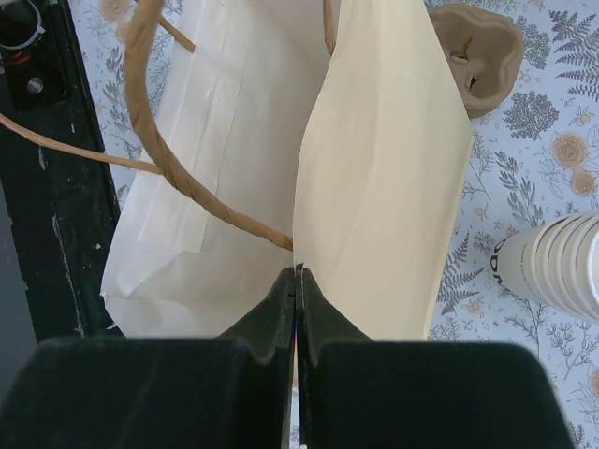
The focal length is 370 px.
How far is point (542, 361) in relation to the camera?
1.312ft

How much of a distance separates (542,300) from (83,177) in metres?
0.50

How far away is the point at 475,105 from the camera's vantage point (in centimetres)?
36.1

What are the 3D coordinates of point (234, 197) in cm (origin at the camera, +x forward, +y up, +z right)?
(28.2, 2.4, -5.0)

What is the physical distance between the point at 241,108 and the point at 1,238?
0.36 meters

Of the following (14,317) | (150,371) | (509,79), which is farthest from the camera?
(14,317)

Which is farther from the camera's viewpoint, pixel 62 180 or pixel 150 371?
pixel 62 180

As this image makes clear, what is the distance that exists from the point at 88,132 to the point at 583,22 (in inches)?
23.97

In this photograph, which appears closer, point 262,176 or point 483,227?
point 262,176

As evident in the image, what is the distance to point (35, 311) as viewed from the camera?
423mm

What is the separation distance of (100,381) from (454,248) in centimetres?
42.9

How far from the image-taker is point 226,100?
279mm

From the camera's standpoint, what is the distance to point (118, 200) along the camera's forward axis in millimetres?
432

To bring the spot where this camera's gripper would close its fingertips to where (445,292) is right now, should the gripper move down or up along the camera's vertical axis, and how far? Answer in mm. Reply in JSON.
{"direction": "down", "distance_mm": 52}

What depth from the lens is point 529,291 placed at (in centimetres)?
32.6

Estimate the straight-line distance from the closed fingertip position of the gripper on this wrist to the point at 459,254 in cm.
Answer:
32.1

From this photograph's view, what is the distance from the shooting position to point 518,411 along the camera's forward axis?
30mm

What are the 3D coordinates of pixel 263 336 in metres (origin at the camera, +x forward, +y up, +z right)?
(0.081, -0.024, -0.008)

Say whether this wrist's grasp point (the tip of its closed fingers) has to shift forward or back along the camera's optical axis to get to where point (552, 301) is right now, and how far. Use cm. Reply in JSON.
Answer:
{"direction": "forward", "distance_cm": 14.6}

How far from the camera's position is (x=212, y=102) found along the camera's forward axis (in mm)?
280

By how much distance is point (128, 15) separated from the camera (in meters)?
0.45

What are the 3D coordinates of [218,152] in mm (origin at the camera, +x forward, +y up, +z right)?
(280, 58, -62)

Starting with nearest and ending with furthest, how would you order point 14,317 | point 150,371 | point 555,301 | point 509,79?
point 150,371, point 555,301, point 509,79, point 14,317

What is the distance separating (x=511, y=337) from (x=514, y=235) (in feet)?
0.39

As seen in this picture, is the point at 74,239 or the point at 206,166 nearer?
the point at 206,166

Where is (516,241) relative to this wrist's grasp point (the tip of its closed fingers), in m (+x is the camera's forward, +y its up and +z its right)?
(0.201, 0.006, 0.209)

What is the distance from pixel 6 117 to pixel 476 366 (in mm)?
579
